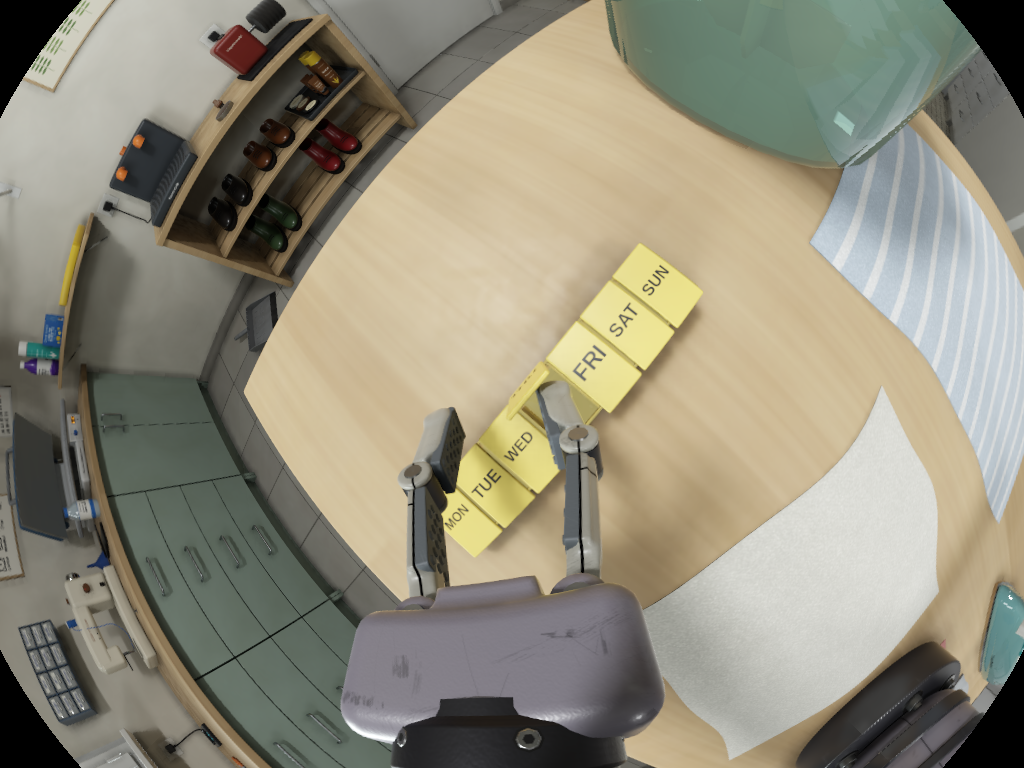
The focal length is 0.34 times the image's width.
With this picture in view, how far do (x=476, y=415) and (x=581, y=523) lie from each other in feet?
0.417

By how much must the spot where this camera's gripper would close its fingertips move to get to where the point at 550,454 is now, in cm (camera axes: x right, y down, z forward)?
(2.3, 1.5, 3.3)

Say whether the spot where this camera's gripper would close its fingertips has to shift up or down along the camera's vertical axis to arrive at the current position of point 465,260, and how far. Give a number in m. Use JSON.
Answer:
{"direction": "up", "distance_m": 0.093}

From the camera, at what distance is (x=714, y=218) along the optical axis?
164 mm

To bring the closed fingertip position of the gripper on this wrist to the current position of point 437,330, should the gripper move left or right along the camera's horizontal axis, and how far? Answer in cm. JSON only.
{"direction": "left", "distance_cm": 4.0}

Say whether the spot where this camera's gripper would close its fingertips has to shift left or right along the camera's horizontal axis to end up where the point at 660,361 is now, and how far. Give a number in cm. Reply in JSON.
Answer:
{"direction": "right", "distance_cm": 8.3}

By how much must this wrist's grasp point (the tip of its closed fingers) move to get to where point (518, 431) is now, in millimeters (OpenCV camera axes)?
(8, 5, 37)

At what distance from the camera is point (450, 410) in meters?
0.137

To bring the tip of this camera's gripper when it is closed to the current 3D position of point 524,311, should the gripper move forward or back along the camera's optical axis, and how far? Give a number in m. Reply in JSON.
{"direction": "forward", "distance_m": 0.062}

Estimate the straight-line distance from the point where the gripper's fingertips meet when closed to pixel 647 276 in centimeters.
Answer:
10.1

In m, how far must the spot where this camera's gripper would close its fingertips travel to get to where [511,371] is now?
0.067

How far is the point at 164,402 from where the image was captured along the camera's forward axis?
1146mm

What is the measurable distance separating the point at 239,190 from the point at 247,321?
0.725 meters

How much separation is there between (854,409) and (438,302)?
269mm

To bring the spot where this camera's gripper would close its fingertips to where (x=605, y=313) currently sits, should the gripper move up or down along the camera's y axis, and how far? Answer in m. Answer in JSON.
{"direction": "up", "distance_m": 0.051}

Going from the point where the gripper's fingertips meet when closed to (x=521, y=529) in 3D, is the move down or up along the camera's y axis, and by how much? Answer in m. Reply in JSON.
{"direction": "down", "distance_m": 0.065}

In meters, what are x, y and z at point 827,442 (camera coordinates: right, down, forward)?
(0.186, 0.034, 0.143)

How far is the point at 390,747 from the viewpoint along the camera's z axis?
2.276 ft

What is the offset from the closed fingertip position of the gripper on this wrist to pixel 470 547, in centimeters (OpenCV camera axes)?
(-1.7, 6.8, 4.1)

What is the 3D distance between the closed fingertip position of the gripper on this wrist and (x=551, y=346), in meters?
0.074
